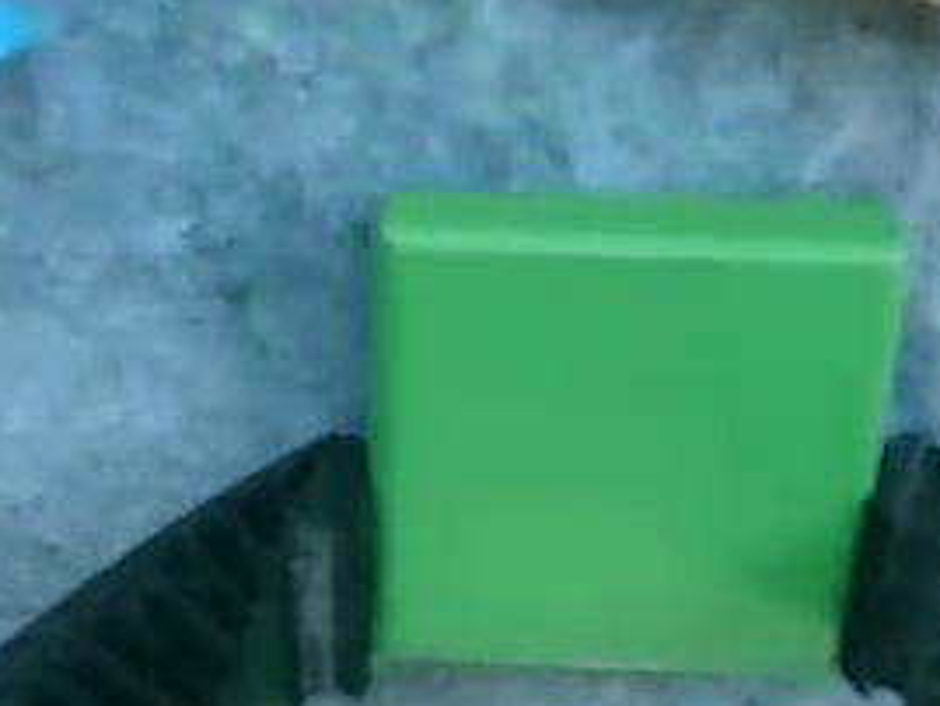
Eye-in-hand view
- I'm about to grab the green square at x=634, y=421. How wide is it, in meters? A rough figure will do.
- 0.03 meters
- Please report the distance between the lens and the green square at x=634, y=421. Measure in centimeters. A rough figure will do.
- 11 centimeters
